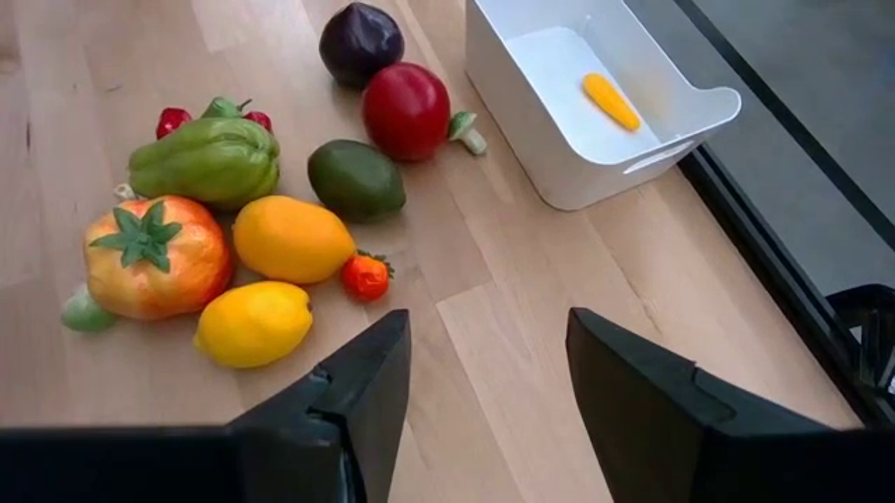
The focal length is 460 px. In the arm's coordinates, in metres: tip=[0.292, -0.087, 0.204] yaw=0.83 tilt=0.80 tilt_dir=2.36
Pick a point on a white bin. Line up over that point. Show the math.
White bin: at (588, 97)
Spot straight below the gripper: (446, 416)
Offset right in the image ≈ 0.125 m
Offset up in the image ≈ 0.271 m
Image right, in the arm's axes = (cos(yaw), sin(yaw)) = (cos(0.83), sin(0.83)) = (0.675, 0.738)
Image up, in the arm's axes = (-sin(yaw), cos(yaw)) = (-0.738, 0.675)
Move = offset right · image right + offset up · image up = 0.125 · (0.675, 0.738) + 0.271 · (-0.738, 0.675) = (-0.116, 0.275) m
New position = tip + move = (0.292, -0.087) + (-0.116, 0.275) = (0.176, 0.188) m
Length of the move = √((-0.116)² + 0.275²) = 0.298 m
Lined up before moving (within 0.02 m)? 0.298 ≥ 0.02, so no
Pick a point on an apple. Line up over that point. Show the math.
Apple: at (406, 108)
Spot straight below the gripper: (446, 416)
Offset right in the image ≈ -0.033 m
Offset up in the image ≈ 0.203 m
Image right, in the arm's axes = (cos(yaw), sin(yaw)) = (cos(0.83), sin(0.83)) = (0.675, 0.738)
Image up, in the arm's axes = (-sin(yaw), cos(yaw)) = (-0.738, 0.675)
Move = offset right · image right + offset up · image up = -0.033 · (0.675, 0.738) + 0.203 · (-0.738, 0.675) = (-0.172, 0.113) m
New position = tip + move = (0.292, -0.087) + (-0.172, 0.113) = (0.120, 0.026) m
Length of the move = √((-0.172)² + 0.113²) = 0.206 m
Lined up before moving (within 0.02 m)? 0.206 ≥ 0.02, so no
